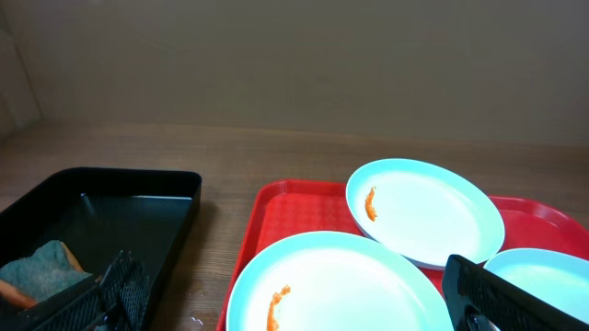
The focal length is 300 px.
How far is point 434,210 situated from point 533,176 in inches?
9.59

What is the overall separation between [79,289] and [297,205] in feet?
1.090

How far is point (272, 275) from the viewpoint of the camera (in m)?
0.291

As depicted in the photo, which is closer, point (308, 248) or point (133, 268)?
point (133, 268)

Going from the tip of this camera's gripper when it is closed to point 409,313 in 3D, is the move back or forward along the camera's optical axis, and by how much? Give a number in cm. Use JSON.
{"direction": "forward", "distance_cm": 17.2}

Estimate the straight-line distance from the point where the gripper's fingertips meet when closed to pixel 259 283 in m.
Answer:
0.202

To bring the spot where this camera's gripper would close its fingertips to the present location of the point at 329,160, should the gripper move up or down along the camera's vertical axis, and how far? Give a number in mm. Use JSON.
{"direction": "up", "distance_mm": 44}

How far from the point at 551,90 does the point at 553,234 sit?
0.336m

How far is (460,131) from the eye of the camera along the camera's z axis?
1.979ft

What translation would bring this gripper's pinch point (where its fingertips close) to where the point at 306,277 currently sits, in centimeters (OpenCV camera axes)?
(1.2, 7.6, 20.1)

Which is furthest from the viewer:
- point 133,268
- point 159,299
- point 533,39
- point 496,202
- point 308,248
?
point 533,39

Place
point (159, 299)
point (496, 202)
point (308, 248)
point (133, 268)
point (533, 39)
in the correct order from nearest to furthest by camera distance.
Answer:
point (133, 268) → point (159, 299) → point (308, 248) → point (496, 202) → point (533, 39)

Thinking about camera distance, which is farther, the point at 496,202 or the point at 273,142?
the point at 273,142

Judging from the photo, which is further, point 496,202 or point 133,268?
point 496,202

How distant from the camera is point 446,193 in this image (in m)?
0.403

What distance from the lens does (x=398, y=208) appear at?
0.389m

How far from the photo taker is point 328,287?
0.288m

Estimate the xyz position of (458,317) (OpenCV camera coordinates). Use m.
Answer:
(0.048, 0.044, 0.086)

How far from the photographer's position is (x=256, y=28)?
519 millimetres

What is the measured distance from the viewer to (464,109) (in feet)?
1.900

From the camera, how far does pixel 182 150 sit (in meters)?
0.525

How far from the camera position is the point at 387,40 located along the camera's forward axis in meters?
0.520

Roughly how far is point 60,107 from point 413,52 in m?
0.710

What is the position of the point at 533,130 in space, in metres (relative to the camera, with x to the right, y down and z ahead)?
(0.481, -0.073, 0.596)

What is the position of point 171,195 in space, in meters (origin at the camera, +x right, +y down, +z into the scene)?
(-0.163, 0.039, 0.395)

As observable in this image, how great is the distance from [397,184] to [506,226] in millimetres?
143

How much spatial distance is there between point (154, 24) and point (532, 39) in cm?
66.1
